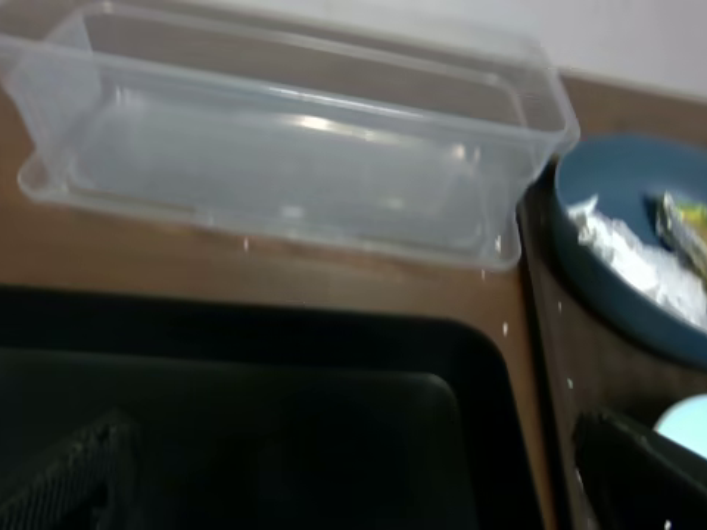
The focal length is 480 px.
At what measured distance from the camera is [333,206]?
298mm

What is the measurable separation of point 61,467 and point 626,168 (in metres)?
0.410

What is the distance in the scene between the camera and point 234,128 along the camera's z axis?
258mm

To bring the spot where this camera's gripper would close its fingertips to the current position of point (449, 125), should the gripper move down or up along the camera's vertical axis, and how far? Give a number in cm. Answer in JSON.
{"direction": "up", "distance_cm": 10.3}

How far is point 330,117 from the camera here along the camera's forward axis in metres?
0.242

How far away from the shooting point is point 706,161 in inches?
14.10

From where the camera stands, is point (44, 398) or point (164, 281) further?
point (164, 281)

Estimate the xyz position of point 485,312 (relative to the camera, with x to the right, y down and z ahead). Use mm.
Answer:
(82, 30, 297)

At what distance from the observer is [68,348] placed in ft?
0.778

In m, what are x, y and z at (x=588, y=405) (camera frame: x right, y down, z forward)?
(0.130, 0.078, 0.262)

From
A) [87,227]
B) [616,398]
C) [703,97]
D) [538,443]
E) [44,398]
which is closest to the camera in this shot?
[44,398]

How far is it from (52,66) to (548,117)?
0.267 m

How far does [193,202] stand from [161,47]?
0.425 feet

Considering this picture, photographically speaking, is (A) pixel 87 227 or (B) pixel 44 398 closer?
(B) pixel 44 398

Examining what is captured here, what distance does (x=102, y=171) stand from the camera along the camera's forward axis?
298 mm

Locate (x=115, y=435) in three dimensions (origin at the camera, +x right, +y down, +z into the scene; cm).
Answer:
(-4.3, 3.1, 8.6)

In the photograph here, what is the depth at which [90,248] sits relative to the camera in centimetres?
28.6

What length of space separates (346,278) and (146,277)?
0.118m

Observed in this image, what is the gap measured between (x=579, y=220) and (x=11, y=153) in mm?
380

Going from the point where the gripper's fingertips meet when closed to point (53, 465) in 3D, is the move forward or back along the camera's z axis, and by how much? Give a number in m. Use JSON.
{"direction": "back", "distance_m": 0.025}

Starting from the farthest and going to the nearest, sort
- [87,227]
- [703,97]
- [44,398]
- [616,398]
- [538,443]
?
[703,97], [87,227], [616,398], [538,443], [44,398]

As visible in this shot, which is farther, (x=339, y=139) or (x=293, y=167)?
(x=293, y=167)

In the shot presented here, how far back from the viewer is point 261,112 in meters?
0.246

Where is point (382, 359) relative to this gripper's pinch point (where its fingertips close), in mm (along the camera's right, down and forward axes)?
(16, 16, 155)

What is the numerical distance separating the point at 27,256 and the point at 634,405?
1.174 ft

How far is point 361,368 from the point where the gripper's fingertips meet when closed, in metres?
0.162

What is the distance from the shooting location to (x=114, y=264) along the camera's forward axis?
281mm
